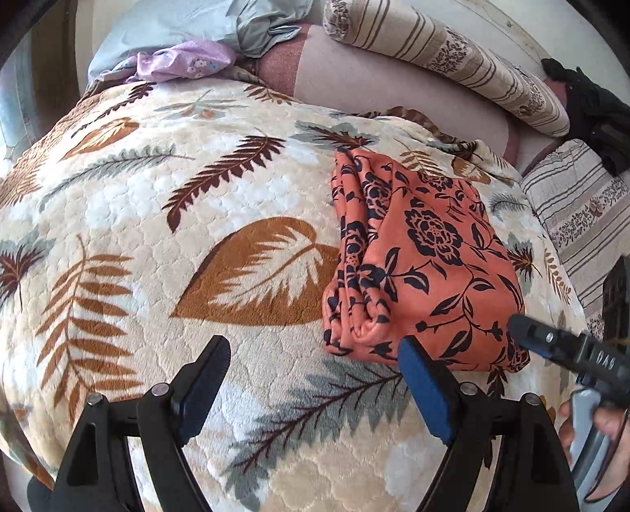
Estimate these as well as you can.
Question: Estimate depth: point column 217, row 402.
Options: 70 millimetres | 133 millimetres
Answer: 133 millimetres

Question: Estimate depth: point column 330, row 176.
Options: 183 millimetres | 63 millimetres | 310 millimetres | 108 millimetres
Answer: 310 millimetres

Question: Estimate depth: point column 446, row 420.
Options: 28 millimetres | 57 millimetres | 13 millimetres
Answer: 57 millimetres

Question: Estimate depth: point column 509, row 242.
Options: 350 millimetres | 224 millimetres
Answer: 350 millimetres

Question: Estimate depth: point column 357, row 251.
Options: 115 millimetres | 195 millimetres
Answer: 195 millimetres

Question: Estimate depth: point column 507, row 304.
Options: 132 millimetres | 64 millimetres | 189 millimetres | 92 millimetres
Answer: 189 millimetres

